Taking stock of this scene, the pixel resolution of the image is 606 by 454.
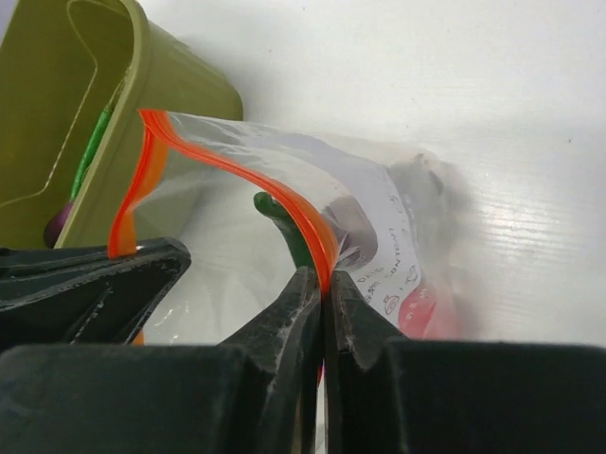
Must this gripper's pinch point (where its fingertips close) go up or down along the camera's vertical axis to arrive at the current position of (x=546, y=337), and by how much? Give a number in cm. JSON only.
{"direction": "down", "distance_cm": 7.2}

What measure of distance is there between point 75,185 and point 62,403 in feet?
2.256

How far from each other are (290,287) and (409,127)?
32.0 centimetres

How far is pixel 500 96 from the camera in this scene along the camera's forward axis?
35.6 cm

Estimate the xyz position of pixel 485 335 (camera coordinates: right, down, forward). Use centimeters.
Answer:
(15.8, 9.4, 34.3)

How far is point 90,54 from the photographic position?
594mm

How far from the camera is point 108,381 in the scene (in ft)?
0.109

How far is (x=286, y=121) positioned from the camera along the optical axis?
48.0 centimetres

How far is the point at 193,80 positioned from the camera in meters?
0.422

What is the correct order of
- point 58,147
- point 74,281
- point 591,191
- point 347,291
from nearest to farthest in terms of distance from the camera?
point 347,291 → point 74,281 → point 591,191 → point 58,147

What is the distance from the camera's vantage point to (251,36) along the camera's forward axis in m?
0.524

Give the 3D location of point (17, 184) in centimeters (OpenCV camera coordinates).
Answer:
(-40.6, -6.0, 60.4)

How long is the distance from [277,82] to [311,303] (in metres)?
0.432

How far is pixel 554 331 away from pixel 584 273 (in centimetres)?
5.2

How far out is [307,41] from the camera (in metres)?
0.477

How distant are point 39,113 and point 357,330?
2.144 feet

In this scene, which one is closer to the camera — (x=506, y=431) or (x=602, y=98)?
(x=506, y=431)

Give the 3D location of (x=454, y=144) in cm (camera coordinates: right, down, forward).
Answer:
(14.2, -7.8, 37.5)

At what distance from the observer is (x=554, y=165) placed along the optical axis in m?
0.328

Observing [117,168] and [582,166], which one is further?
[117,168]

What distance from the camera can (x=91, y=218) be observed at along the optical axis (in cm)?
41.4

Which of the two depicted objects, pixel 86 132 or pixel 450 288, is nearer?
pixel 450 288

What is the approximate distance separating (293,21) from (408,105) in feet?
0.637

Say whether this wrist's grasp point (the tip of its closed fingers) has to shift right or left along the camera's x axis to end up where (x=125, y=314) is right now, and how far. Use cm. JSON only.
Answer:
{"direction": "left", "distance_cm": 9.6}

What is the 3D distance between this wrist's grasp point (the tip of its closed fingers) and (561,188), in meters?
0.275

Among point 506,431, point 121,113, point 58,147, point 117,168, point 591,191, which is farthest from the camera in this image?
point 58,147

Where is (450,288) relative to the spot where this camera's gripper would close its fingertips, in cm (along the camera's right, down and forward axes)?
(12.6, 3.8, 21.2)
